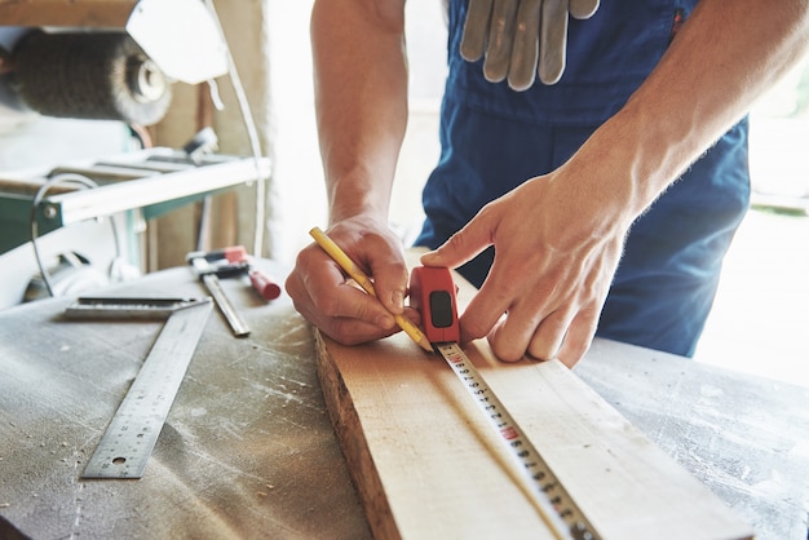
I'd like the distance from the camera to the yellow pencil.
It's about 727 mm away.
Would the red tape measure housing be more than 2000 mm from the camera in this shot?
Nope.
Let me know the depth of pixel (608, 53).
Depth: 816 mm.
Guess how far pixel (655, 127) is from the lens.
It's roughly 652 mm from the lens.
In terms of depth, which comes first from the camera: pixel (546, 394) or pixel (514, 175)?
Looks like pixel (546, 394).
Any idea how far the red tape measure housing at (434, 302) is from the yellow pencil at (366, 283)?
Best guess: 66 mm.
